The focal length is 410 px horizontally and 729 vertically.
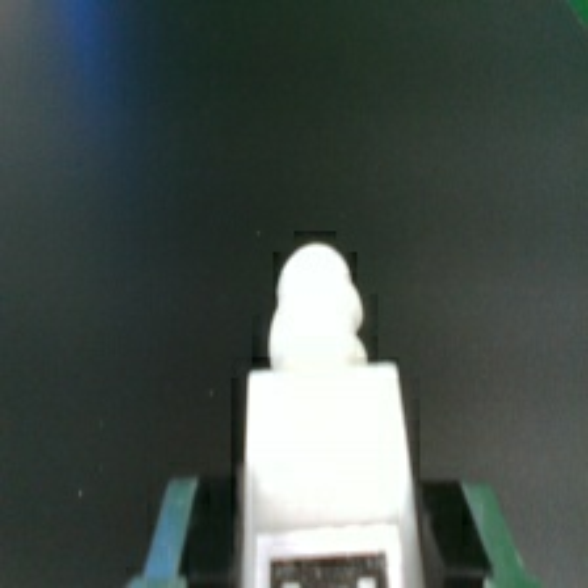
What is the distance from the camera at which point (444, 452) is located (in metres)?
0.110

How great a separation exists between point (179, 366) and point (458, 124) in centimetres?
11.7

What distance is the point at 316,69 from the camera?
0.601 ft

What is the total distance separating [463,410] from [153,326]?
9.3 centimetres

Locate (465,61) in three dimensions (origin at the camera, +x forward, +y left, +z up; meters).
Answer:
(0.180, -0.073, 0.055)

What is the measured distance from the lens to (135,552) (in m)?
0.104

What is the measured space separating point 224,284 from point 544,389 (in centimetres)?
9.6

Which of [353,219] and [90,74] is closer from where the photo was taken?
[353,219]

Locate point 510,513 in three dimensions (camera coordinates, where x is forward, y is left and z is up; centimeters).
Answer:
(10.3, -5.3, -3.1)

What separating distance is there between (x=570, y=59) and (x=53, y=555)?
0.702 ft

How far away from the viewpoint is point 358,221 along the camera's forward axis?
145 mm

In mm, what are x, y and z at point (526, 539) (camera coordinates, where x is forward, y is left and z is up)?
(100, -55, -34)

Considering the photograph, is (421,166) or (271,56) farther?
(271,56)

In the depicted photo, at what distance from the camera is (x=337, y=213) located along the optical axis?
14.7 cm

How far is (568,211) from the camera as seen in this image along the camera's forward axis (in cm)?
14.2

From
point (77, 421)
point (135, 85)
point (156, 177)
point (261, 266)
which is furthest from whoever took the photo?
point (135, 85)

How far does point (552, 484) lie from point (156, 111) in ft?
0.525

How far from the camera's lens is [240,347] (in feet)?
0.414

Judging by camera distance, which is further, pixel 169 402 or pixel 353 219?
pixel 353 219

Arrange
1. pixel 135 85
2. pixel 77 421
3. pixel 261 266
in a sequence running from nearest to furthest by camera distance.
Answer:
pixel 77 421 < pixel 261 266 < pixel 135 85

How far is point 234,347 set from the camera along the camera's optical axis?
0.126 meters

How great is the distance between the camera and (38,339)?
13.1 centimetres

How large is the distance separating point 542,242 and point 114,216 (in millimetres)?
148
